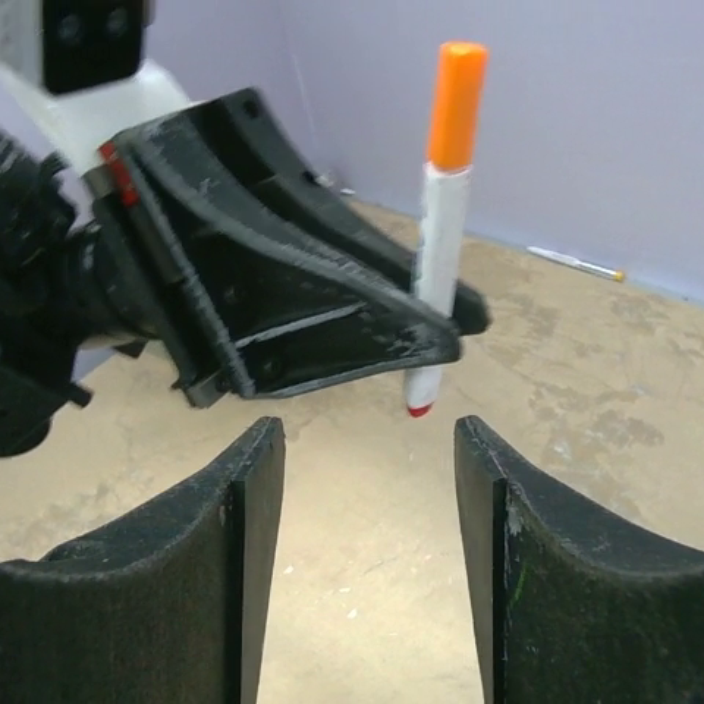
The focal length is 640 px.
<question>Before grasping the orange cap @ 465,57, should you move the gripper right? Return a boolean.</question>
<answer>true</answer>
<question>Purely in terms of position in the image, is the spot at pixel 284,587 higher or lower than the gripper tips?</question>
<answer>lower</answer>
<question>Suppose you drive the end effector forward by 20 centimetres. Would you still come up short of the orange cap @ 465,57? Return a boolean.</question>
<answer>false</answer>
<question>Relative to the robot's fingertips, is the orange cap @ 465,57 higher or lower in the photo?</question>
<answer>higher</answer>
